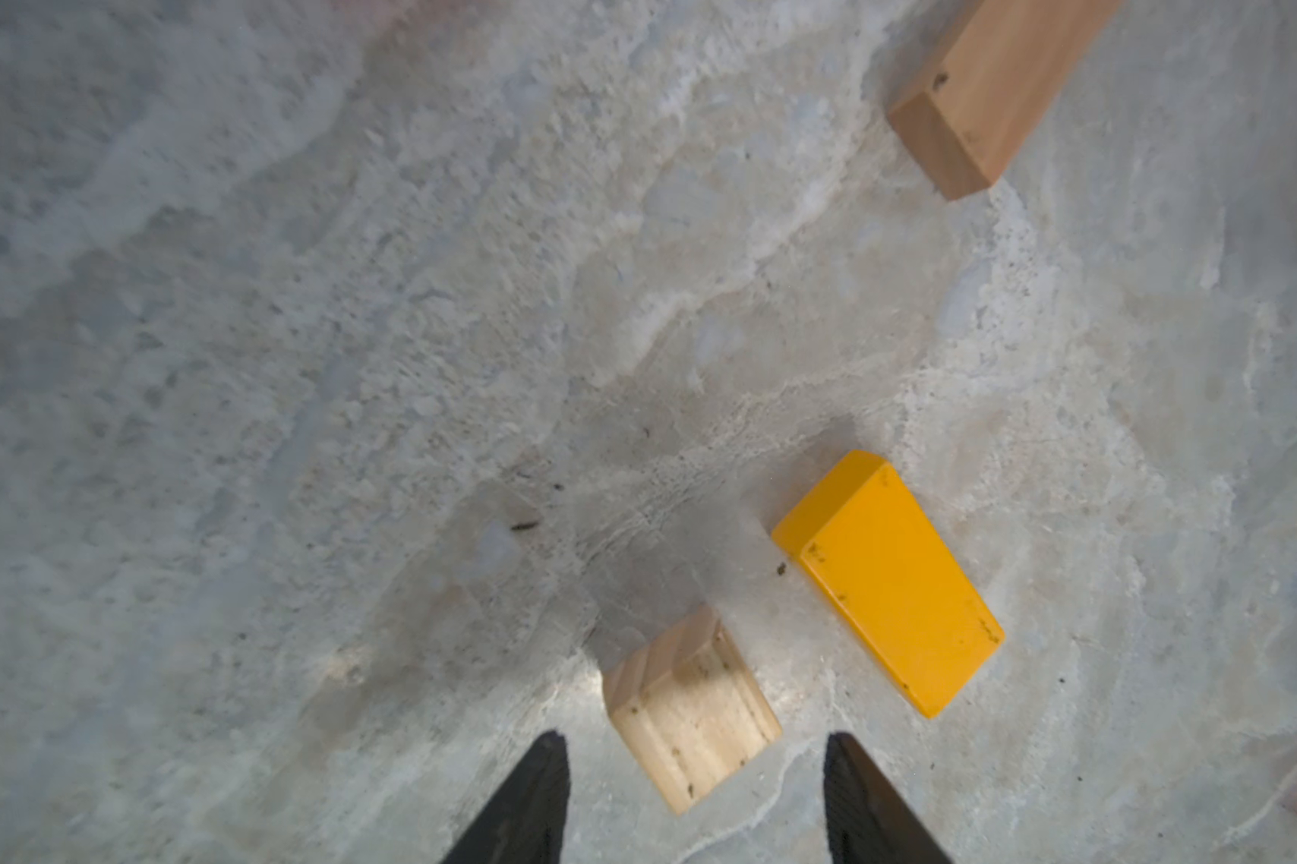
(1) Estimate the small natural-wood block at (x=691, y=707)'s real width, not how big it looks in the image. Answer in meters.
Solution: about 0.029 m
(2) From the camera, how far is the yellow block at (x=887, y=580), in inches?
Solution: about 4.5 in
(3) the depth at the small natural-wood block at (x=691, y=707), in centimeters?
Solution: about 10.7 cm
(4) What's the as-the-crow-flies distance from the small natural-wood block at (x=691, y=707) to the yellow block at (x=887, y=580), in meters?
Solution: about 0.050 m
